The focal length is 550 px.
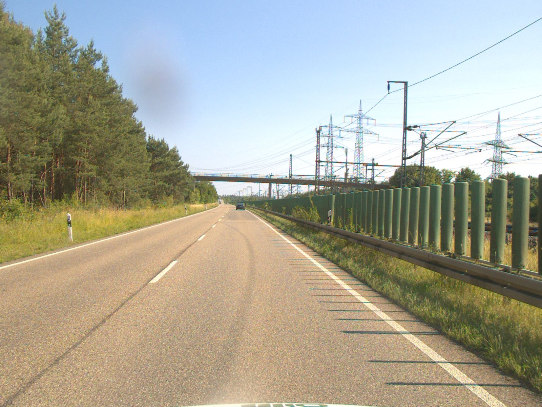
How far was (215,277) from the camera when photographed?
11.3 m

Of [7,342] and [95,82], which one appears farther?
[95,82]

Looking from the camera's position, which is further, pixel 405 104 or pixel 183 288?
pixel 405 104

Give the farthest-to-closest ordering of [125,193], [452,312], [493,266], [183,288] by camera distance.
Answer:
1. [125,193]
2. [183,288]
3. [493,266]
4. [452,312]

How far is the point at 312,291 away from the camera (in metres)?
9.67

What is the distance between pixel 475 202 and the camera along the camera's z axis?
8911 millimetres

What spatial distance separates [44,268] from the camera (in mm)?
12483

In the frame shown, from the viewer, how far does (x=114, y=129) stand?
43.9 meters

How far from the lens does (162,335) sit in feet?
20.6

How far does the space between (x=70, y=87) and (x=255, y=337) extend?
36.1m

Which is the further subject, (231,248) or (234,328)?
(231,248)

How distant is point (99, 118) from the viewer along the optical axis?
39.9 m

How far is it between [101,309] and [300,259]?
27.2ft

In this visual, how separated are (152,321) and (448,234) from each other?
18.9ft

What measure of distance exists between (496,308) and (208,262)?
834cm

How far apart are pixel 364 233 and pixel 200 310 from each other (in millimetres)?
9558

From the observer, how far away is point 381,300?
8.97 m

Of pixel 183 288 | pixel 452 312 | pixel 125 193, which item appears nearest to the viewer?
pixel 452 312

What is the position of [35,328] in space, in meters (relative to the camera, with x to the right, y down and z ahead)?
(-2.87, 1.45, 6.60)

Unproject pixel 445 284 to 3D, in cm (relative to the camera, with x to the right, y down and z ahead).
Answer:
(305, 135, 963)

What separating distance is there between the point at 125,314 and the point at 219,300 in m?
1.64

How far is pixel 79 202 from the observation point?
35.6m

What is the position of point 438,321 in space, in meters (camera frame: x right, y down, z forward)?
(2.19, 1.47, 7.23)
